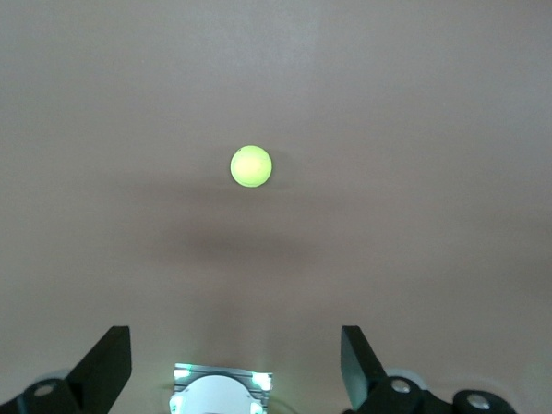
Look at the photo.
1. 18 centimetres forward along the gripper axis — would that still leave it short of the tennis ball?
Yes.
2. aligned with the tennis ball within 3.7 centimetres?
No.
